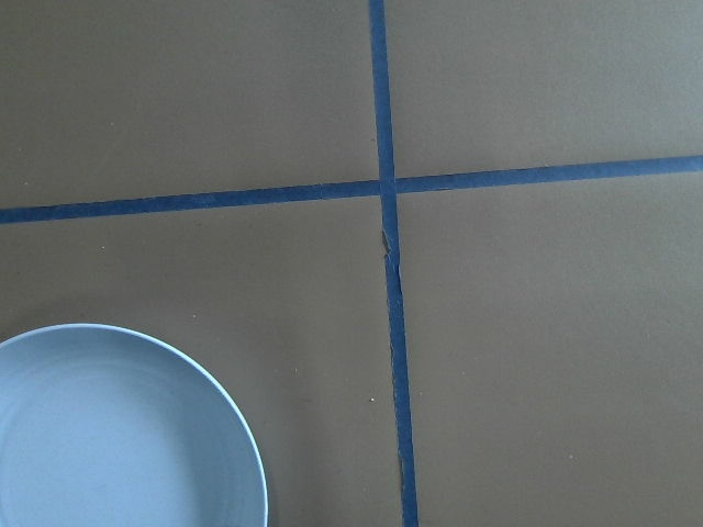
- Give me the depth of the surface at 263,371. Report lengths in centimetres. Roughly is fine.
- Roughly 34 centimetres.
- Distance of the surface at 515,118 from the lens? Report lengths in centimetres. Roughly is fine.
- Roughly 33 centimetres.
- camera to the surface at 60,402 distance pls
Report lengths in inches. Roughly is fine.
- Roughly 13 inches.
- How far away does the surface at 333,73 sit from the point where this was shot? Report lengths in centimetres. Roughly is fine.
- Roughly 33 centimetres.
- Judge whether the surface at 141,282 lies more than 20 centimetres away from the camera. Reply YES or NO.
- YES.
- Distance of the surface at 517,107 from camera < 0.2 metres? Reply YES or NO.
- NO.
